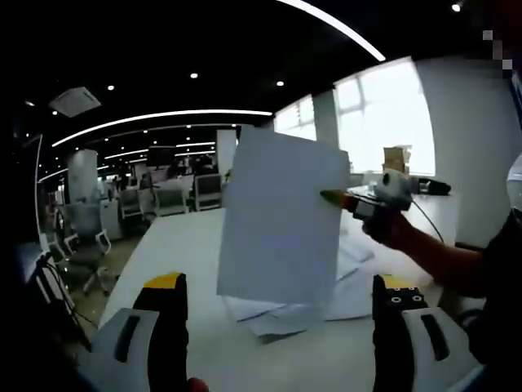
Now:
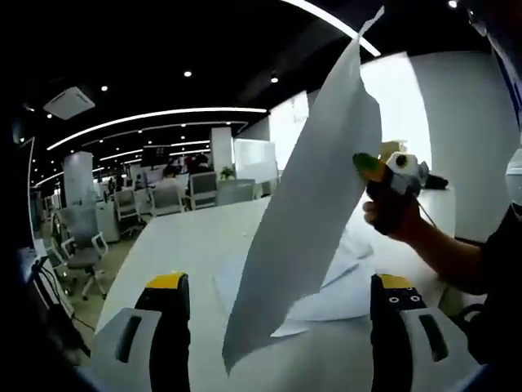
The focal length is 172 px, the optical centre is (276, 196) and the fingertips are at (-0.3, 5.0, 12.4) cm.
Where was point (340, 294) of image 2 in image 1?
[342, 295]
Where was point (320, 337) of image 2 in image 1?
[322, 336]
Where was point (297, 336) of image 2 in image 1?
[298, 334]
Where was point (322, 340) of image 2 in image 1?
[323, 339]
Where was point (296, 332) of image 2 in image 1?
[297, 331]
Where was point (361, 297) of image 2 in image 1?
[363, 298]
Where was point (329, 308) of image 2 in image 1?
[331, 308]
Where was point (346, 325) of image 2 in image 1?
[347, 324]
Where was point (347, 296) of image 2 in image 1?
[349, 297]
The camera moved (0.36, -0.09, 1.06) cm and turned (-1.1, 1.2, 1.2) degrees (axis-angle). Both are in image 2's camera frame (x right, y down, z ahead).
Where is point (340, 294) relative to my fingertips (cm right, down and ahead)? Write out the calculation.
Same point in image 1: (342, 295)
Lens distortion: too large to triangulate
Depth: about 25.7 cm
Right of the camera: about 11.5 cm
Down from the camera: about 17.5 cm
From the fingertips = (right, down, depth) - fingertips = (11.5, 17.5, 25.7) - (-0.3, 5.0, 12.4) = (11.8, 12.5, 13.3) cm
Between the fingers? no
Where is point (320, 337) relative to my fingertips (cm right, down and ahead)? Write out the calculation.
Same point in image 1: (322, 336)
Lens distortion: too large to triangulate
Depth: about 17.4 cm
Right of the camera: about 6.2 cm
Down from the camera: about 19.7 cm
From the fingertips = (right, down, depth) - fingertips = (6.2, 19.7, 17.4) - (-0.3, 5.0, 12.4) = (6.5, 14.7, 5.0) cm
Between the fingers? no
